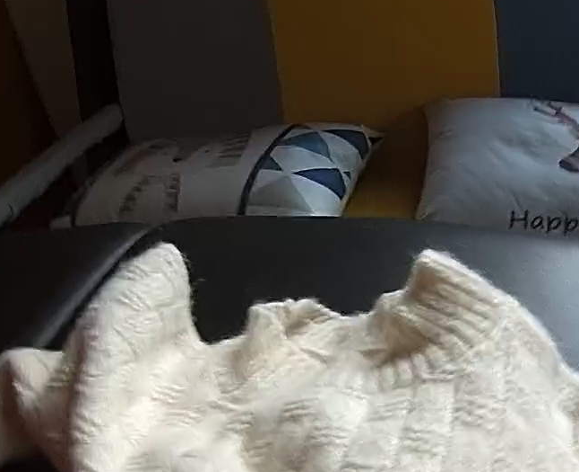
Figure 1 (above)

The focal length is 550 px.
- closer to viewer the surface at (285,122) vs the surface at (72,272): surface at (72,272)
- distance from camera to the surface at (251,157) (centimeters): 83
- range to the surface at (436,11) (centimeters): 82
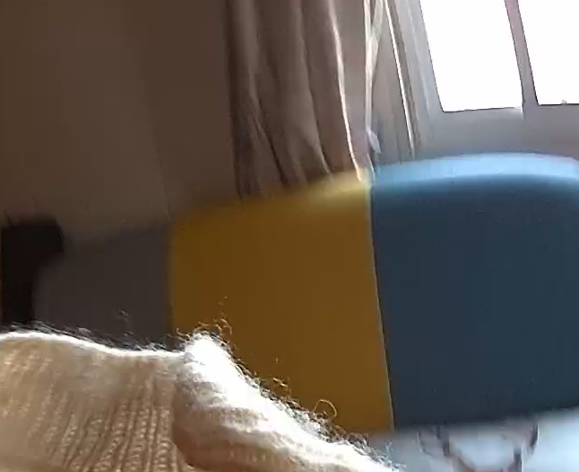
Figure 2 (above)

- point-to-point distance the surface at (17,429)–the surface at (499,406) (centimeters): 82
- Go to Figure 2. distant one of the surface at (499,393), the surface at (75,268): surface at (75,268)
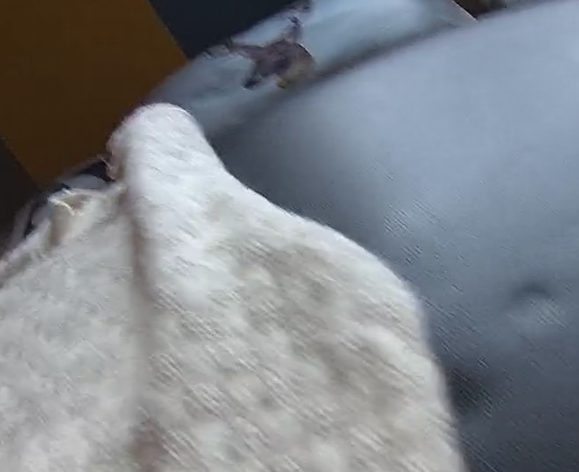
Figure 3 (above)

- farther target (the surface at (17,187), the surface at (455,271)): surface at (17,187)
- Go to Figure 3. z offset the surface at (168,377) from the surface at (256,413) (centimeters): 4
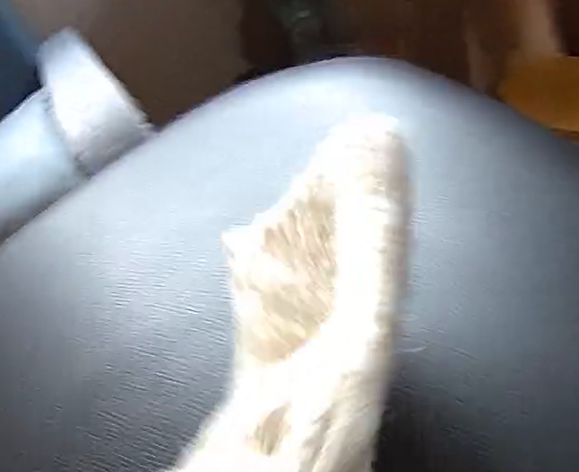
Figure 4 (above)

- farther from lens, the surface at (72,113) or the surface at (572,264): surface at (72,113)
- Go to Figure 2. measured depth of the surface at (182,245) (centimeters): 104
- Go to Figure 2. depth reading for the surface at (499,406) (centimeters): 81
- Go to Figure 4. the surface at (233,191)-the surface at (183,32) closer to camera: surface at (233,191)
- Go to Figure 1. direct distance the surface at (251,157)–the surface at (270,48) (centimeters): 25
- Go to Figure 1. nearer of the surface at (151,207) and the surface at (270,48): surface at (151,207)
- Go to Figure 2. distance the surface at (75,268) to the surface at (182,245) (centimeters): 28
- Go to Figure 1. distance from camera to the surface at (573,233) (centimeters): 60
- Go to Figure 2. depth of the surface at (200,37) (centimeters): 123
